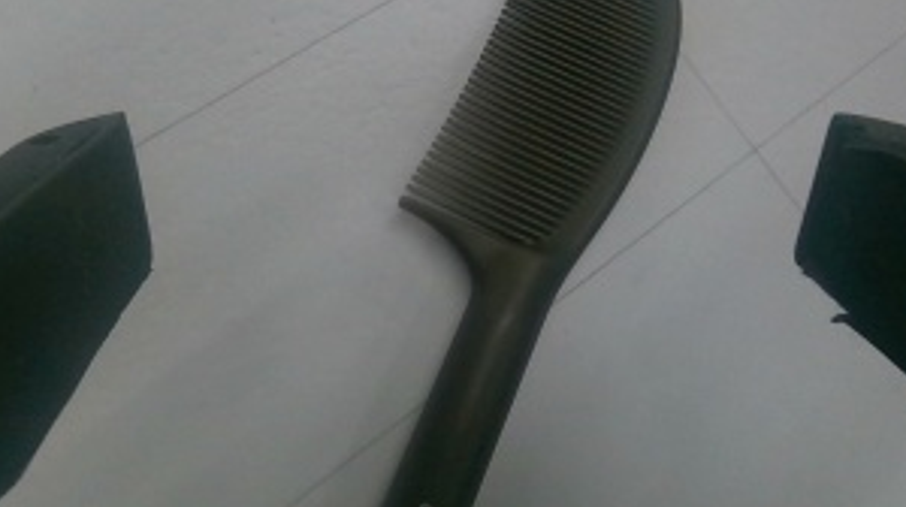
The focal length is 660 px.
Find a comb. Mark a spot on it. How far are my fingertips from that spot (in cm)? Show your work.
Where the fingertips would meet: pixel (461, 168), depth ≈ 10.8 cm
Comb: pixel (548, 137), depth ≈ 17.2 cm
Ahead = object depth − fingertip depth = 17.2 − 10.8 = 6.4 cm
Right of the fingertips ≈ 2.6 cm
Down from the fingertips ≈ -1.1 cm
Total distance = √(ahead² + right² + down²) = √(6.4² + 2.6² + (-1.1)²) = 7.0 cm
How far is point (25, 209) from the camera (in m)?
0.064
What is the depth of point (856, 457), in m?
0.173
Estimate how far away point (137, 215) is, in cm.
8.5
